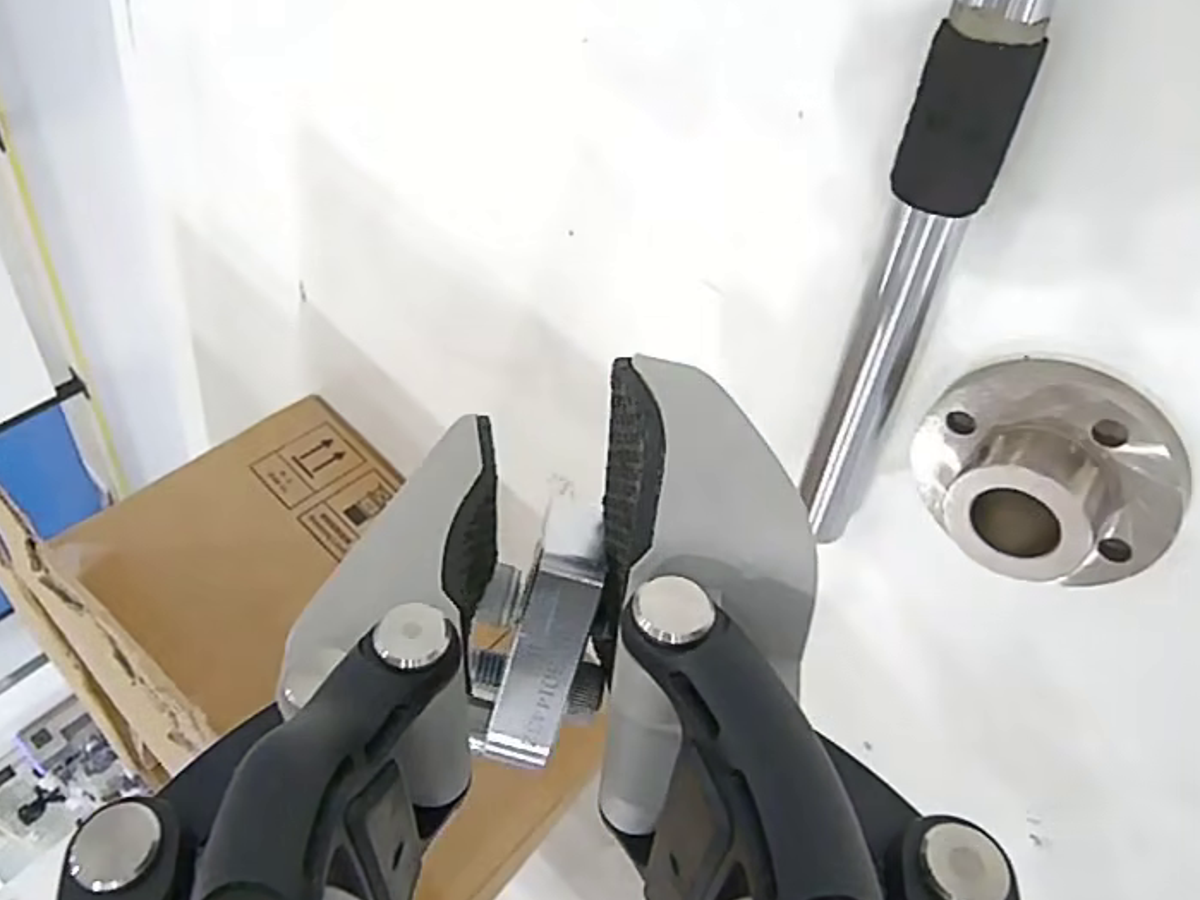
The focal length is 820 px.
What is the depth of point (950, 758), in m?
0.252
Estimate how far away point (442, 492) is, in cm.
11.2
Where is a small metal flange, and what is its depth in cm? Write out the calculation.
Position in the image: (1053, 474)
Edges: (919, 428), (1181, 516)
Size in pixels = √((1181 - 919)² + (516 - 428)²) = 276 px
Physical size ≈ 5.6 cm
Distance = focal length × physical size / size in pixels = 820 × 5.6 / 276 = 16.6 cm
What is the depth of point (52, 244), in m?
3.063
